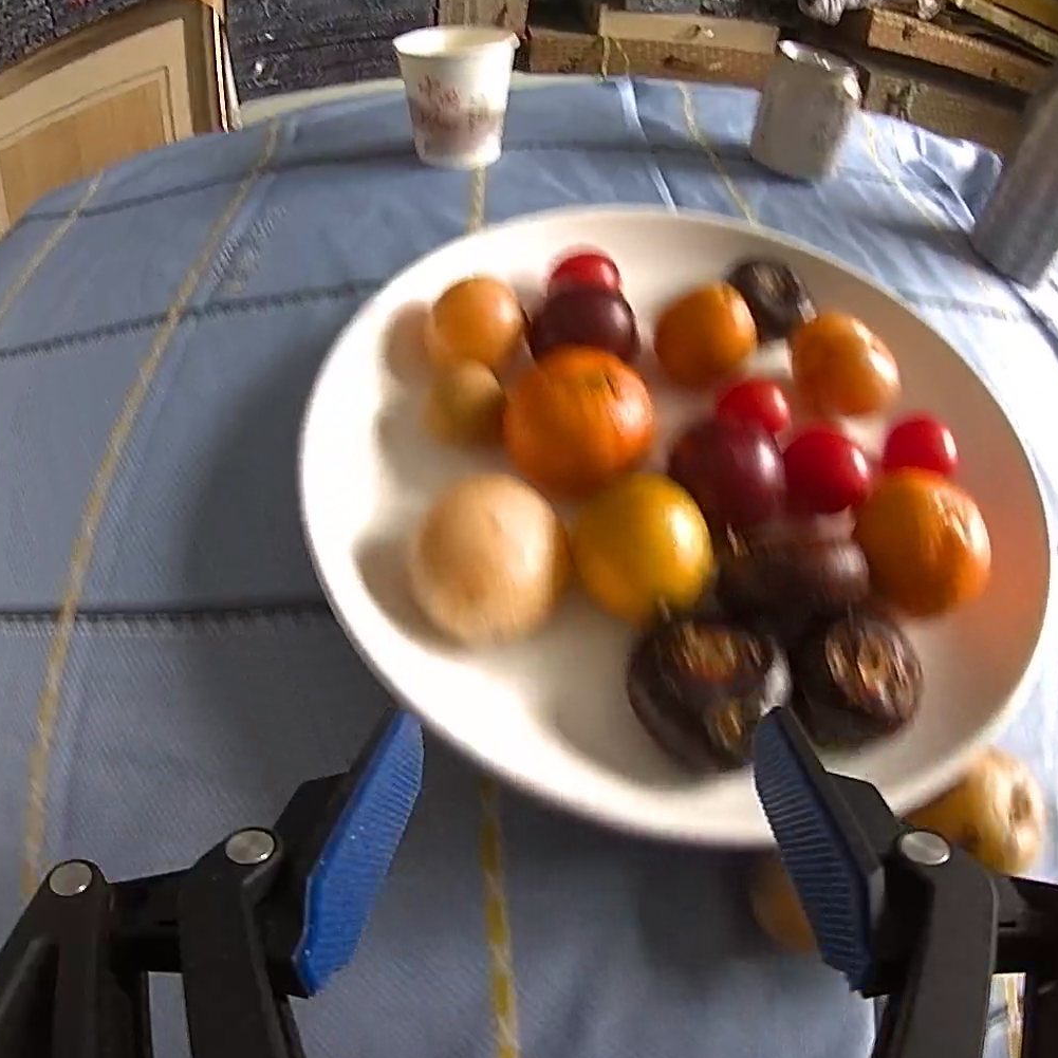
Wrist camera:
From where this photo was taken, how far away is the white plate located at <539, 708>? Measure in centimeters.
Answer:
About 16.8 centimeters.
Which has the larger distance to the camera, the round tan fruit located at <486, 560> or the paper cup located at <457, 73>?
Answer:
It would be the paper cup.
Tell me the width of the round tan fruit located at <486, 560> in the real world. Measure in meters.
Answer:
Somewhere near 0.041 meters.
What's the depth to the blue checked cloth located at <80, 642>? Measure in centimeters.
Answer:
The depth is 17.5 centimeters.
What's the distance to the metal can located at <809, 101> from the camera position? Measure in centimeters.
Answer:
The depth is 31.8 centimeters.
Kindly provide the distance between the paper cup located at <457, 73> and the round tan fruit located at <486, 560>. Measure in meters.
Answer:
It's about 0.302 meters.
